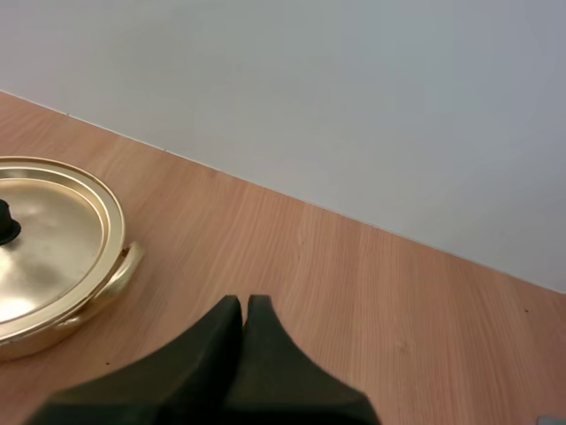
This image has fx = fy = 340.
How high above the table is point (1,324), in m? 0.072
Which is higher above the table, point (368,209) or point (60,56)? point (60,56)
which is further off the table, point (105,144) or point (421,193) point (421,193)
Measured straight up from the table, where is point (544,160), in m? 0.169
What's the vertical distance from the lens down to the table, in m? 0.314
